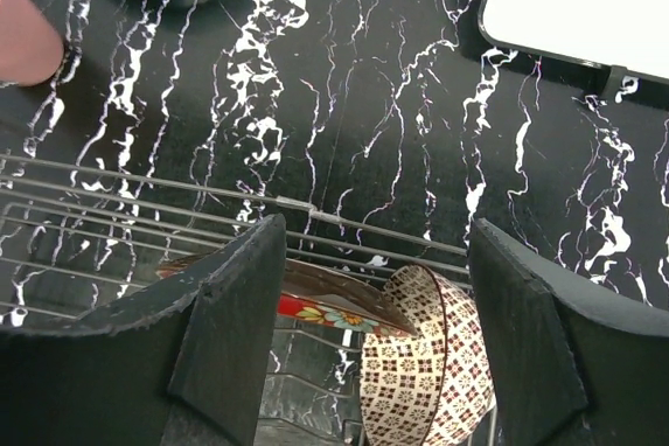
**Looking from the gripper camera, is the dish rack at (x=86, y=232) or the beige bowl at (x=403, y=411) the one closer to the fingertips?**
The beige bowl

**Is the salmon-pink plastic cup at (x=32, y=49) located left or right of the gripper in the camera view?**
Left

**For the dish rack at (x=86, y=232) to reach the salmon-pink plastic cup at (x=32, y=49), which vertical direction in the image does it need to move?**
Up

